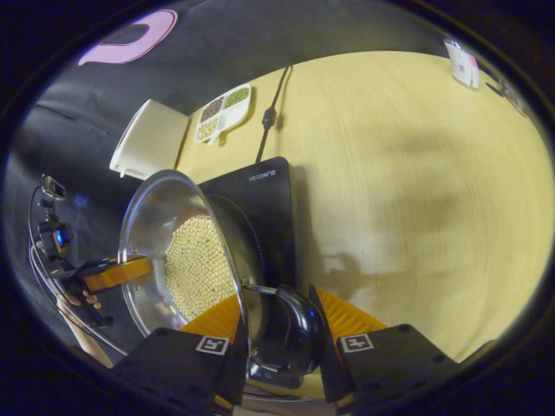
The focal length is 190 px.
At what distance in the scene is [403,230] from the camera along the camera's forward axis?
163 mm

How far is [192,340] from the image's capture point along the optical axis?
5.9cm

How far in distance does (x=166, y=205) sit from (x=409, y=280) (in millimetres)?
325

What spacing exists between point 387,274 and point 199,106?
1.992 feet

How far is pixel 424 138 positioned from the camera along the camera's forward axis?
0.161m

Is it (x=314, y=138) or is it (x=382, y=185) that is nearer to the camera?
(x=382, y=185)

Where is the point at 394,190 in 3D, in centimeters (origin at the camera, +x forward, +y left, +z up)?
(17.6, -13.0, 2.3)

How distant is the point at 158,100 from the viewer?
351mm

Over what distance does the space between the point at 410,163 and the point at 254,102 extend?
32.0 cm

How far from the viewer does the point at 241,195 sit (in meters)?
0.215

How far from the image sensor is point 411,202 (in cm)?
16.3

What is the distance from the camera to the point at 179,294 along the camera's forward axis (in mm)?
231

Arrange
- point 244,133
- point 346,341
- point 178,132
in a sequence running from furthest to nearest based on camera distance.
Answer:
point 178,132 → point 244,133 → point 346,341

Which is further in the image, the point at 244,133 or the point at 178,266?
the point at 244,133

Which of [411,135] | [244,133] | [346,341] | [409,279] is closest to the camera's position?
[346,341]

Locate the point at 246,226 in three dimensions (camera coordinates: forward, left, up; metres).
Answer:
(0.197, 0.033, -0.022)

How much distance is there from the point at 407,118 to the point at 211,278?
35.3cm

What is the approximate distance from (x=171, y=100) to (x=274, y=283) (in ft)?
1.830

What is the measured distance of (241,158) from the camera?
30.0 centimetres

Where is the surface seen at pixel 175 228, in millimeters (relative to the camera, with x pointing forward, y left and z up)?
(253, 157, -35)

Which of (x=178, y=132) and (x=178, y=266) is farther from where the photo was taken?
(x=178, y=132)

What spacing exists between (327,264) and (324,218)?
0.061 metres

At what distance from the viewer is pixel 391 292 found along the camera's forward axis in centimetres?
15.4
